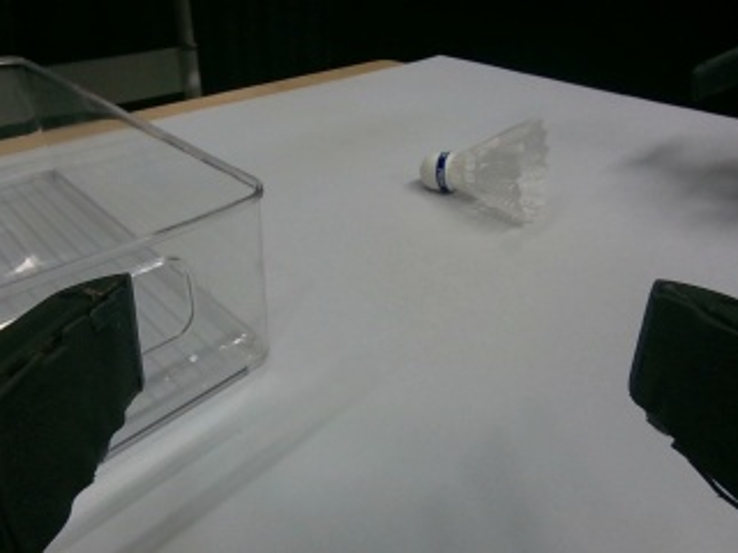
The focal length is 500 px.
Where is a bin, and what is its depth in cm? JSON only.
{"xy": [24, 252], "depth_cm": 26.8}
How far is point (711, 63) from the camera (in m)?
0.350
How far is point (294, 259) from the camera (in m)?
0.270
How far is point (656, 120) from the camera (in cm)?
49.5
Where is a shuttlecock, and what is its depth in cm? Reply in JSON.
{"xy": [490, 171], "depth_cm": 30.6}
